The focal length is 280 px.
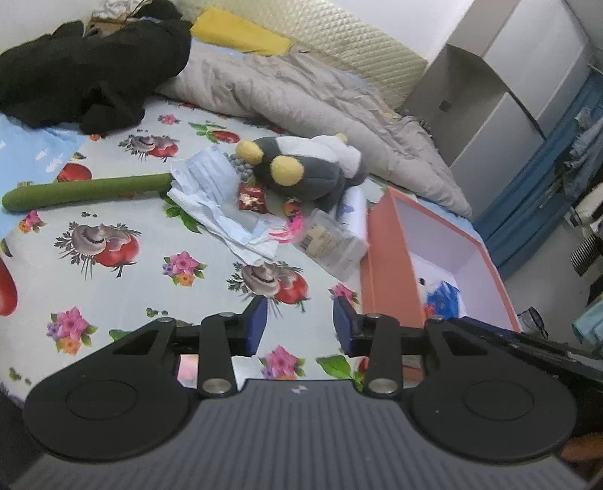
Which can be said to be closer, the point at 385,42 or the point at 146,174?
the point at 146,174

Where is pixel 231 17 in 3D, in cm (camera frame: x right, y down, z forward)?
(-45.2, -144.1, 138.7)

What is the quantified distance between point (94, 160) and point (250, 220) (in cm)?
31.6

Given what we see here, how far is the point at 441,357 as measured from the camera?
6.7 cm

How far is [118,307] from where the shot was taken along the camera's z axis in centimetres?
27.1

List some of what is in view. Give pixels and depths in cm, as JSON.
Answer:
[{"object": "flower-printed sheet", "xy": [124, 297], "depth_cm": 28.3}, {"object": "plush penguin", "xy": [305, 169], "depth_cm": 47.1}, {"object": "grey quilt", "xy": [302, 94], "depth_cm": 77.9}]

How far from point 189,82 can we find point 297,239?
54.3 cm

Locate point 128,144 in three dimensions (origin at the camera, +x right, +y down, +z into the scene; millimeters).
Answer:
(-340, -184, 461)

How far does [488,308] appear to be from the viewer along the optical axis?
0.511 metres

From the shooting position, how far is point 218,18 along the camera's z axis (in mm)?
1339

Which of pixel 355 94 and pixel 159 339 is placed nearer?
pixel 159 339

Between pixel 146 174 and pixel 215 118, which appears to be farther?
pixel 215 118

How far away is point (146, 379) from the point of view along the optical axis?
55mm

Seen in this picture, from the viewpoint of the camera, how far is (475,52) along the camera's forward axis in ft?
4.312

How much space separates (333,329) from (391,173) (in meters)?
0.609

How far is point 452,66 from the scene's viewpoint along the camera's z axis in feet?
5.682

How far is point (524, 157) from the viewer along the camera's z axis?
1836 millimetres

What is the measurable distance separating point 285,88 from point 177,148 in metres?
0.434
